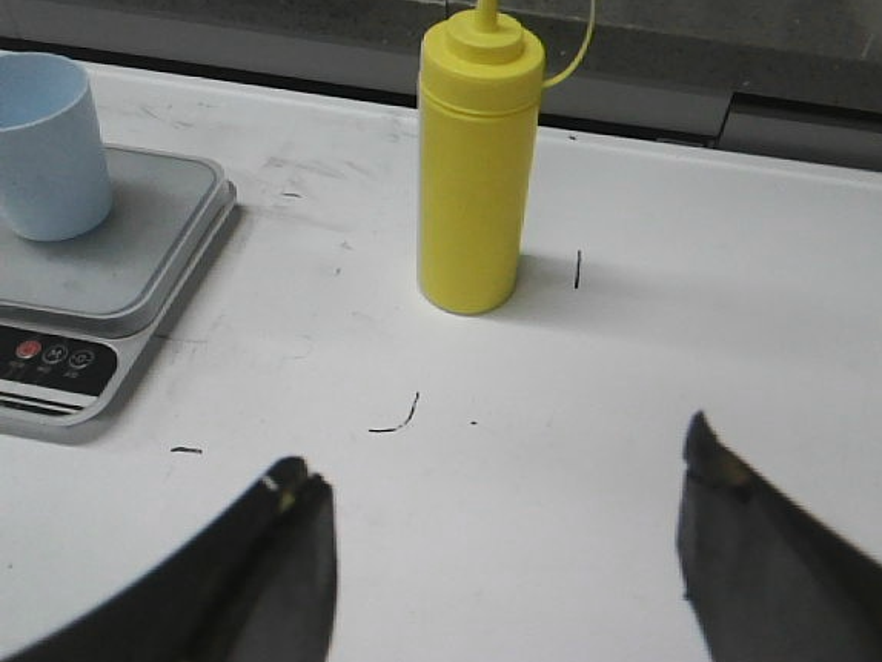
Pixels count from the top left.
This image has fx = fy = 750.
fingertips to the bottle at x=483, y=63, full move in tool frame pls
Report lengths in millimeters. No need to be exact. Answer: left: 7, up: 50, forward: 270
How big is the sideways gap from the hand to the scale at x=86, y=300, and which way? Report lengths in millimeters. No need to be exact. Answer: left: 220
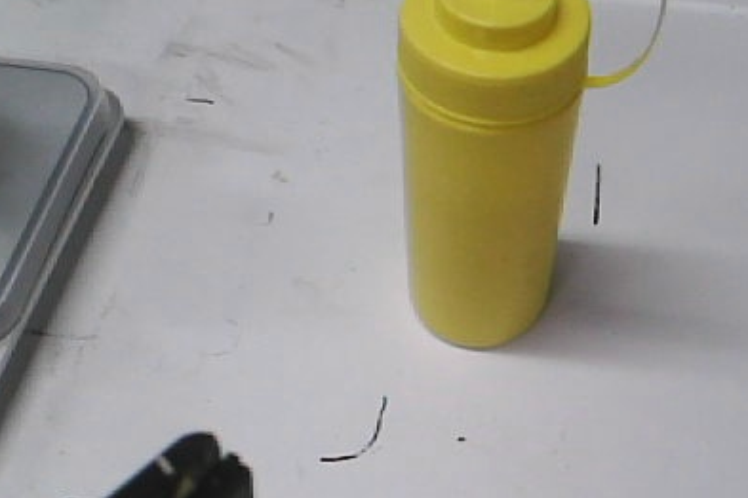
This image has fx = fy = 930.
fingertips to the bottle at x=493, y=21, full move in tool frame pls
Report lengths in millimeters. No need to be exact. Answer: left: 3, up: 34, forward: 180
